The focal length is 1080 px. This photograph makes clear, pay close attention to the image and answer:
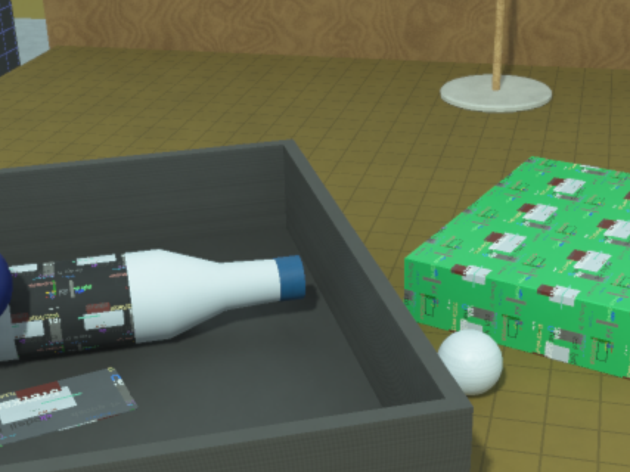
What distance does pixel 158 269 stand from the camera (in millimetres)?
691

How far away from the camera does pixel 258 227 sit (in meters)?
0.879

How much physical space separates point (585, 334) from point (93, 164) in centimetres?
38.8

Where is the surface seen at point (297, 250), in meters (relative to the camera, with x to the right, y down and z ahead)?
(-0.014, 0.011, 0.845)

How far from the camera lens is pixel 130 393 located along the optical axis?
26.01 inches

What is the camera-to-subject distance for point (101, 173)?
2.720ft

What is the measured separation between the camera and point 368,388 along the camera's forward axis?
66.0 centimetres

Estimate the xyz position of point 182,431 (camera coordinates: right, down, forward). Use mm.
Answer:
(-77, 114, 622)

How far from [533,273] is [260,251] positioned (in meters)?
0.235

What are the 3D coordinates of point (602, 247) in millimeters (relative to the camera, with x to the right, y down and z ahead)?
(195, 8, 733)

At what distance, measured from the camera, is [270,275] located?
0.717 meters

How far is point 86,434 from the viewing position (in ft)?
2.037

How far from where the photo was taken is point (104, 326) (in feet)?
2.236

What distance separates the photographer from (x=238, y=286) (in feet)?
2.330
